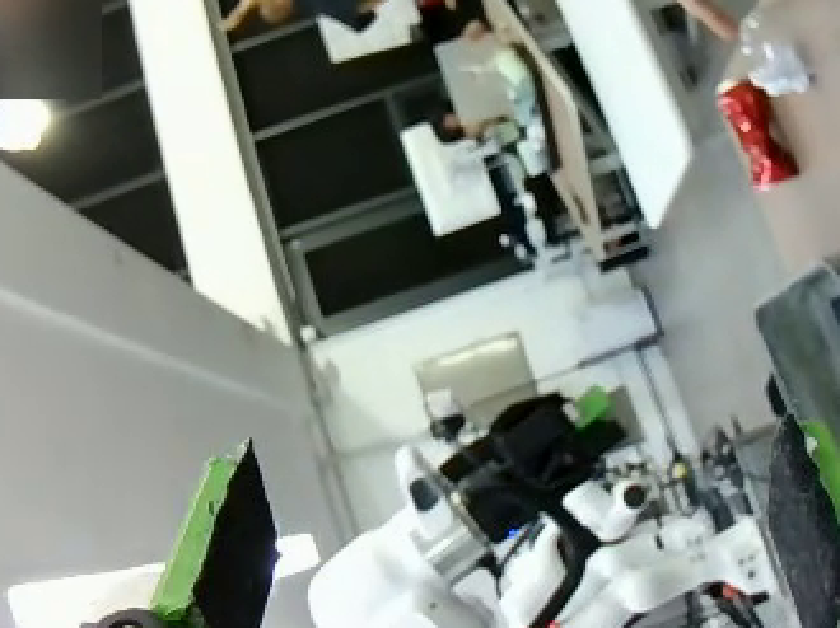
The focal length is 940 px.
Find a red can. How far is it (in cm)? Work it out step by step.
Location: (752, 130)
Opposite edges: (733, 79), (779, 181)
Apparent size = sqrt((779 - 733)^2 + (181 - 79)^2) = 112 px
True size ≈ 12.3 cm
Distance from the camera = focal length * true size / apparent size = 940 * 12.3 / 112 = 103.2 cm
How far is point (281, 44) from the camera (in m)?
5.56
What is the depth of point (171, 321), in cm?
389.8
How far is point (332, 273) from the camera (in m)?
5.59
